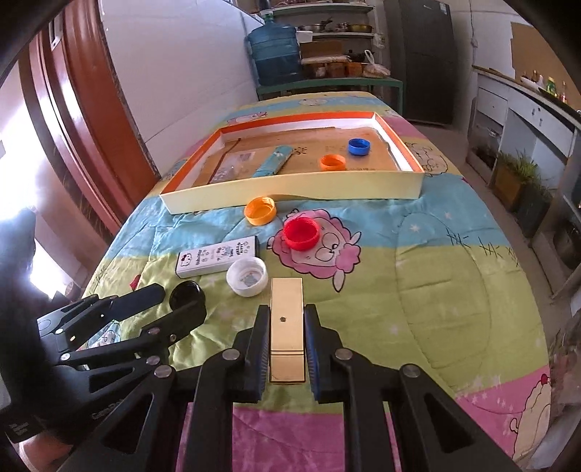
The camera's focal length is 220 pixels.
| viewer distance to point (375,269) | 6 in. |
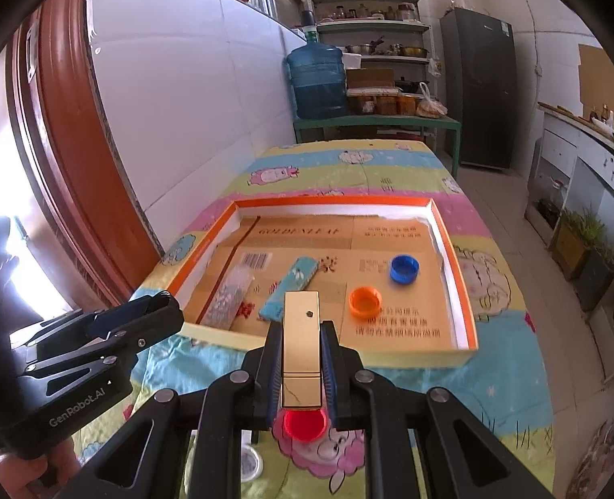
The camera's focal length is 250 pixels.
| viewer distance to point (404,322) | 8 in. |
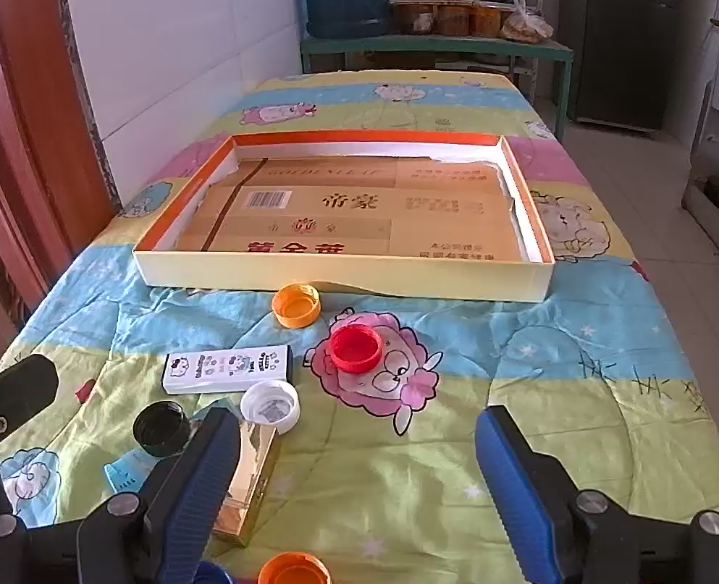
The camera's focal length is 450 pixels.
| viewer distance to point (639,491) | 7 in. |
